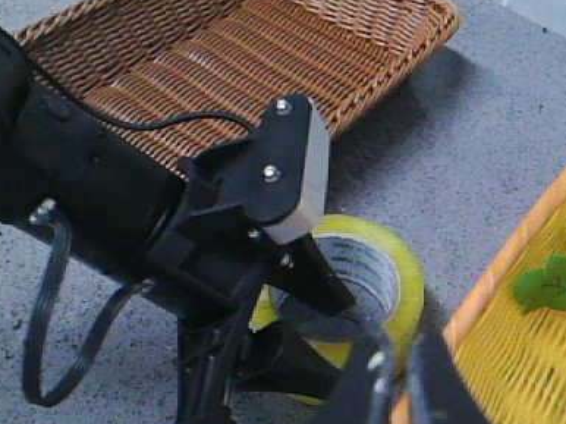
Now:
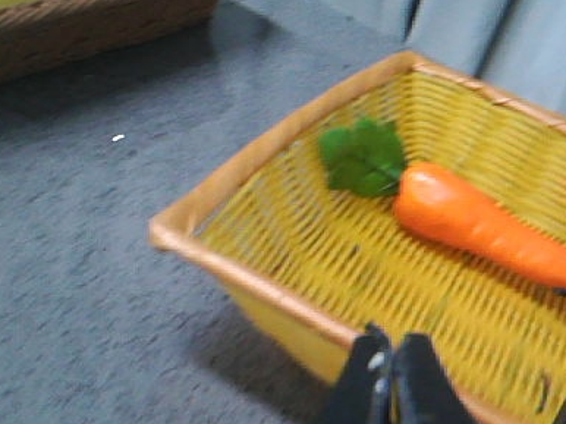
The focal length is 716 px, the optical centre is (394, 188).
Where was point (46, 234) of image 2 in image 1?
hidden
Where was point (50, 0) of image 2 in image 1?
hidden
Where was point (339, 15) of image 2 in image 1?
[533, 28]
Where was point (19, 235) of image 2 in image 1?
hidden
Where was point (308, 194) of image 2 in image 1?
[507, 331]
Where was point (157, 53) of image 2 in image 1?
[367, 134]
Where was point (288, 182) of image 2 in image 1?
[488, 336]
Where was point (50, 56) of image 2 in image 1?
hidden
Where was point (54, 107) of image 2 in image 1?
hidden
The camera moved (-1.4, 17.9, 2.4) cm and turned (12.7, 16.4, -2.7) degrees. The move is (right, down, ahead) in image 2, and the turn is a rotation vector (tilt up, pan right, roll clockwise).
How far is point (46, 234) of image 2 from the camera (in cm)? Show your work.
Same point in image 1: hidden, so can't triangulate
Estimated depth ≈ 34.7 cm
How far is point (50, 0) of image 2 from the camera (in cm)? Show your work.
Same point in image 1: hidden, so can't triangulate
Estimated depth ≈ 40.1 cm
